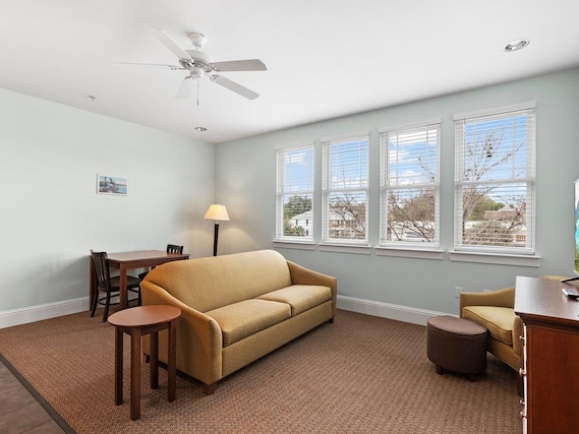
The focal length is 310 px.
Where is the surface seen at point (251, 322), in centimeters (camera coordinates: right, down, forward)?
(-32, 89, 261)

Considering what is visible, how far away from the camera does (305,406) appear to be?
2.17m

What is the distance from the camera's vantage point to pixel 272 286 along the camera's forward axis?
3.71 meters

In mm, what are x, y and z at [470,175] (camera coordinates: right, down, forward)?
(2061, -475, 3539)

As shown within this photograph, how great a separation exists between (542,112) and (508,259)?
1527mm

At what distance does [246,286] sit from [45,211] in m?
2.85

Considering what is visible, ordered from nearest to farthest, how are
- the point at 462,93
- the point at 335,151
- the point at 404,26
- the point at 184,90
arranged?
the point at 404,26
the point at 184,90
the point at 462,93
the point at 335,151

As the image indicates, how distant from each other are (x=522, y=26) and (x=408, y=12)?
36.7 inches

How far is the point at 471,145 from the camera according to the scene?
355cm

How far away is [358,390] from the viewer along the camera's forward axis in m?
2.37

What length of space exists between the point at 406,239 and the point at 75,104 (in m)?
4.66

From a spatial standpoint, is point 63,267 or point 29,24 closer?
point 29,24

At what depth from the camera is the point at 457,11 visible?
2.20 metres

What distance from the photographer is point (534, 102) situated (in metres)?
3.15

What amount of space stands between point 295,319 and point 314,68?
2510 mm

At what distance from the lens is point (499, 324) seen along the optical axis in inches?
97.9

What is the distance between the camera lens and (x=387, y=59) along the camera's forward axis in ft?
9.40

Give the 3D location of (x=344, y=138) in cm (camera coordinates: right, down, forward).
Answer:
(79, -113, 448)

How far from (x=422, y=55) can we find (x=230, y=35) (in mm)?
1692

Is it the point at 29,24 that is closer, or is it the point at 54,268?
the point at 29,24

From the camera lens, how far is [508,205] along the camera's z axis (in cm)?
333

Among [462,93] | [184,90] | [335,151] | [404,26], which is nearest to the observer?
[404,26]
